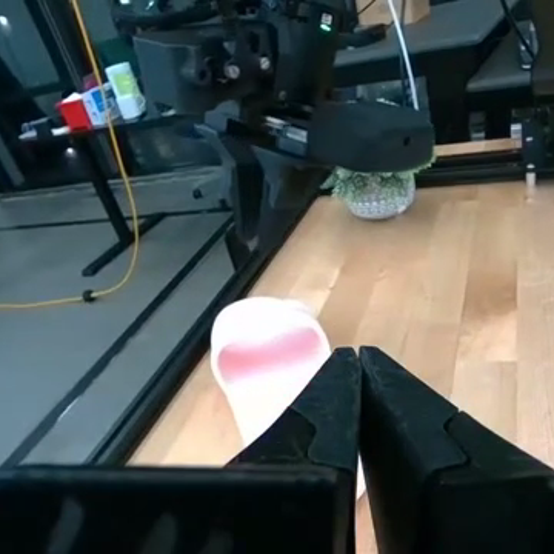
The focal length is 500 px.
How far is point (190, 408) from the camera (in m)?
0.440
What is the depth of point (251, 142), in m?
0.303
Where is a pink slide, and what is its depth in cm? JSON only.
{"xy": [271, 351], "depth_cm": 42.5}
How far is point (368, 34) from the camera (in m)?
1.064
